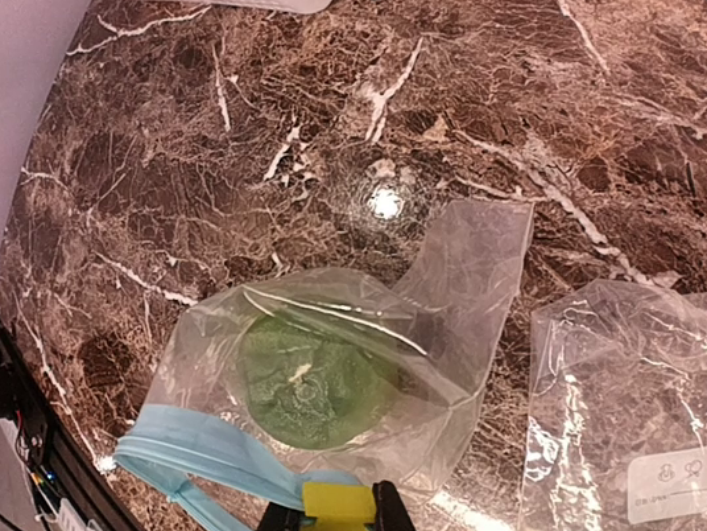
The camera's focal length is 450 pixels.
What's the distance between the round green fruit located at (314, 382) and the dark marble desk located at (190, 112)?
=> Close to 24.3cm.
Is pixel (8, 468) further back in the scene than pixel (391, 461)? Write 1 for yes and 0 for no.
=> 1
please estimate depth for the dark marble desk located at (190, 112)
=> Estimated at 31.7cm.
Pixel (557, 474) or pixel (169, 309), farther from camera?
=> Pixel (169, 309) is further.
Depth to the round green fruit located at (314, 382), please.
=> I'd estimate 17.3cm.
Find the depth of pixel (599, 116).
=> The camera is 19.2cm from pixel (599, 116).
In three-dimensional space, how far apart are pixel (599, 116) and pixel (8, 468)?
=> Straight line: 71.3cm.
